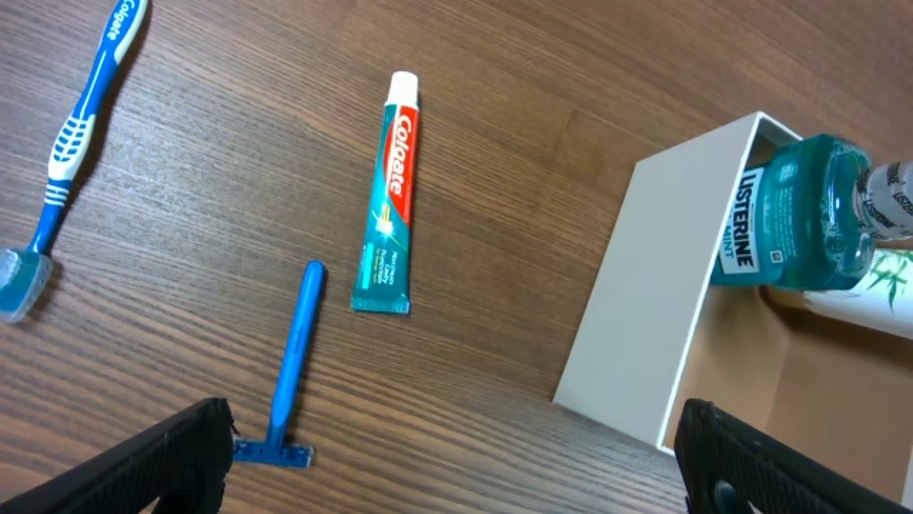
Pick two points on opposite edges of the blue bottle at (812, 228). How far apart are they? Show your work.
Physical size ≈ 7.3 cm
Opposite edges: (809, 288), (818, 136)
Size in pixels = sqrt((818 - 809)^2 + (288 - 136)^2) = 152 px
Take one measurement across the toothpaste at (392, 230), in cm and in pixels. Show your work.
Physical size ≈ 14.1 cm
Opposite edges: (379, 311), (417, 81)
Size in pixels = sqrt((417 - 379)^2 + (311 - 81)^2) = 233 px
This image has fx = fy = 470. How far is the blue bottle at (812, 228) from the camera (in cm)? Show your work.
Distance from the camera = focal length * physical size / size in pixels = 470 * 7.3 / 152 = 22.6 cm
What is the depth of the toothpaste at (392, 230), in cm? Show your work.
Distance from the camera = focal length * physical size / size in pixels = 470 * 14.1 / 233 = 28.4 cm
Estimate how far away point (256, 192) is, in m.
0.27
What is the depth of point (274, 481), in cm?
25.5
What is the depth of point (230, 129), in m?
0.27
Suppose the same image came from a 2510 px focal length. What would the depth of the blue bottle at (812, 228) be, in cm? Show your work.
Distance from the camera = focal length * physical size / size in pixels = 2510 * 7.3 / 152 = 120.5 cm
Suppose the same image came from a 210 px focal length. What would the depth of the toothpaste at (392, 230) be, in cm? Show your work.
Distance from the camera = focal length * physical size / size in pixels = 210 * 14.1 / 233 = 12.7 cm
